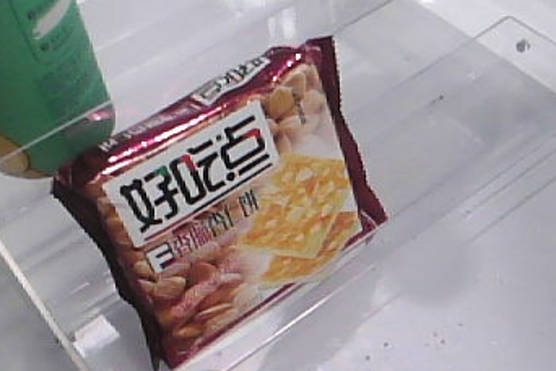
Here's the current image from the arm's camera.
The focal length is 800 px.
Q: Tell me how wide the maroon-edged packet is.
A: Approx. 135 millimeters.
